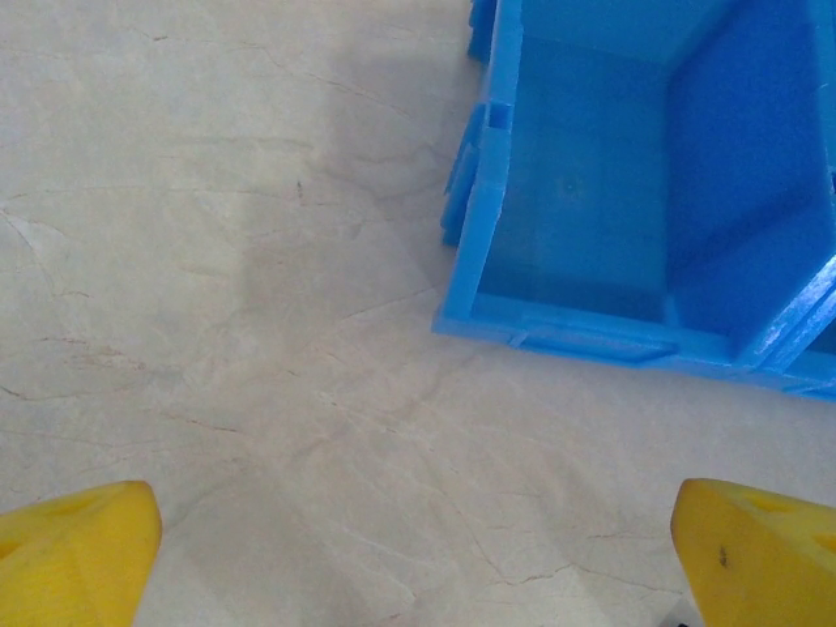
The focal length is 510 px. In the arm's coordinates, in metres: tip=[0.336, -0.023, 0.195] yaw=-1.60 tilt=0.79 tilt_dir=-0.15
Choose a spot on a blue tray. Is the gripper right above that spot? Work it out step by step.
Blue tray: pixel (640, 214)
Spot straight below the gripper: (369, 495)
Offset right in the image ≈ 0.164 m
Offset up in the image ≈ 0.164 m
Image right, in the arm's axes = (cos(yaw), sin(yaw)) = (cos(-1.60), sin(-1.60)) = (-0.029, -1.000)
Image up, in the arm's axes = (-sin(yaw), cos(yaw)) = (1.000, -0.029)
Move = offset right * image right + offset up * image up = 0.164 * (-0.029, -1.000) + 0.164 * (1.000, -0.029) = (0.159, -0.169) m
New position = tip + move = (0.336, -0.023) + (0.159, -0.169) = (0.495, -0.192) m
Length of the move = sqrt(0.159^2 + (-0.169)^2) = 0.232 m
Lined up (within 0.02 m)? 0.232 >= 0.02, so no
